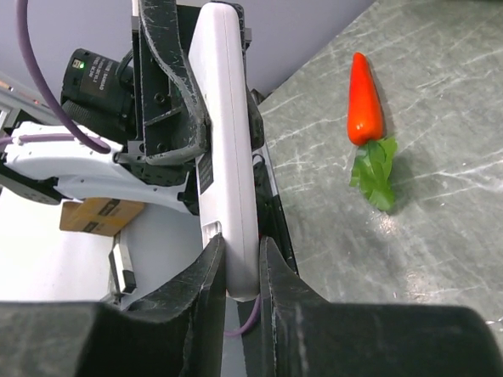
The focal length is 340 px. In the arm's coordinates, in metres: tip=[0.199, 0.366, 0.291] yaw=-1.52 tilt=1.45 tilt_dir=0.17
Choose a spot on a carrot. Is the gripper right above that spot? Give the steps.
Carrot: at (364, 119)
Where the gripper would land: (447, 325)
Gap right in the picture ≈ -0.023 m
Gap up in the picture ≈ 0.253 m
Picture right, in the arm's axes = (cos(yaw), sin(yaw)) = (cos(-1.52), sin(-1.52)) = (0.051, -0.999)
Picture up, in the arm's axes = (-sin(yaw), cos(yaw)) = (0.999, 0.051)
Move = gap right × picture right + gap up × picture up = -0.023 × (0.051, -0.999) + 0.253 × (0.999, 0.051) = (0.252, 0.036) m
Target = tip + move = (0.199, 0.366) + (0.252, 0.036) = (0.451, 0.402) m
Distance to move = √(0.252² + 0.036²) = 0.255 m
Lined up (within 0.02 m)? 0.255 ≥ 0.02, so no
